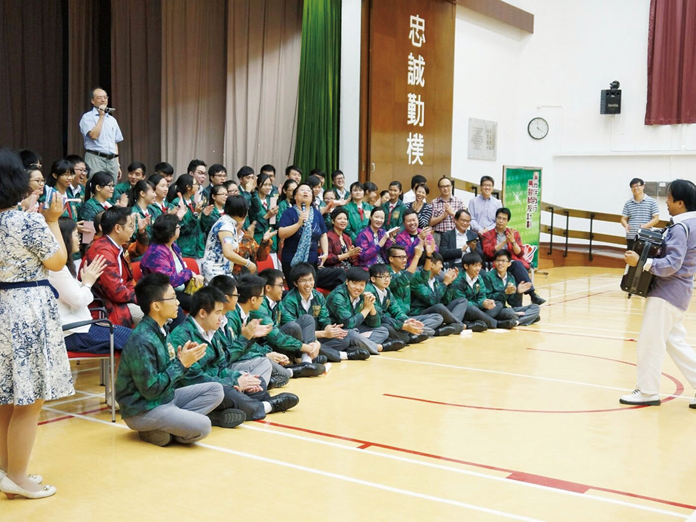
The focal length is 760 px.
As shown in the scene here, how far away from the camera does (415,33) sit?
38.3ft

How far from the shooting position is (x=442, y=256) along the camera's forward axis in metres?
9.01

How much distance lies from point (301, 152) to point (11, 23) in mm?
4033

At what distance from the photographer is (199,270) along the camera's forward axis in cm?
658

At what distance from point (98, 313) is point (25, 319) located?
223 centimetres

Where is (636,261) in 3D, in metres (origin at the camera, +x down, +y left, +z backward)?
(0.00, -1.88, -5.00)

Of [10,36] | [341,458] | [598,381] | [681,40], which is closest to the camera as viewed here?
[341,458]

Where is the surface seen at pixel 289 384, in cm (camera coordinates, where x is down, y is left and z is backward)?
(89, 42, -549)

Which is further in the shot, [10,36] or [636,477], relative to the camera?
[10,36]

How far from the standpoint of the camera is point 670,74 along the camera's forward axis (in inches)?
572

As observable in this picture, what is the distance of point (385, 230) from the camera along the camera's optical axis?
8795 millimetres

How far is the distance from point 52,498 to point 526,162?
14082mm

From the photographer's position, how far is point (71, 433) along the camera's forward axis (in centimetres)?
422

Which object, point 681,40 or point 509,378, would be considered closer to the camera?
point 509,378

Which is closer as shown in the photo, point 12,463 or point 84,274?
point 12,463

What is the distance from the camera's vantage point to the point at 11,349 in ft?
9.81

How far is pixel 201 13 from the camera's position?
10.5m

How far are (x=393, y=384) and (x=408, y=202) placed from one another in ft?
15.9

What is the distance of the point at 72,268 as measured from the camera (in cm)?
483

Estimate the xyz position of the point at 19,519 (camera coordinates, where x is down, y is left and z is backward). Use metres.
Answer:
(1.03, 1.31, -3.03)

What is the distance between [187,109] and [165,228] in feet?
18.1

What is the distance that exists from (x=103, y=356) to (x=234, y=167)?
6.63 meters

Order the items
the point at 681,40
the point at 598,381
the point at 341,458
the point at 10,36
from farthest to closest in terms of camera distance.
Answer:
the point at 681,40 → the point at 10,36 → the point at 598,381 → the point at 341,458
